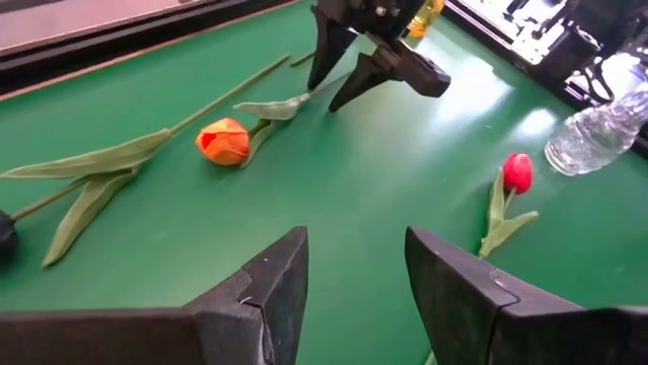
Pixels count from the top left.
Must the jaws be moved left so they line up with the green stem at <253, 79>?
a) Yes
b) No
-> a
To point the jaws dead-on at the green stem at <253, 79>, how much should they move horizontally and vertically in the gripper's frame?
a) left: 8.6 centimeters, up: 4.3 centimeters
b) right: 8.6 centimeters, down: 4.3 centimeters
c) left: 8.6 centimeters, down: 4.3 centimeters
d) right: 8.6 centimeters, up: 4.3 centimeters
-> a
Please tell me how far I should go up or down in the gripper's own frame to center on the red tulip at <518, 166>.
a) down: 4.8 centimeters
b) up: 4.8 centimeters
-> a
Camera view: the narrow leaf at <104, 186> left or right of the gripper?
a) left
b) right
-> a
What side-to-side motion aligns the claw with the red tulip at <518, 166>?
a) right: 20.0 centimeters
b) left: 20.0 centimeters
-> a
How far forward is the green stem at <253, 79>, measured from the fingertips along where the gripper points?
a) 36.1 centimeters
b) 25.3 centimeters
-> b
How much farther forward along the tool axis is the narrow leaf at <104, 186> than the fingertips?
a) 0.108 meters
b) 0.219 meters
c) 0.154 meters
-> a
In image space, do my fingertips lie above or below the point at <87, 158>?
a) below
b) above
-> a
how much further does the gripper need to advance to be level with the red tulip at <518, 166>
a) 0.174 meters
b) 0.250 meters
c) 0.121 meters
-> b
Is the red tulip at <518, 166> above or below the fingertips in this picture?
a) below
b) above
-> b
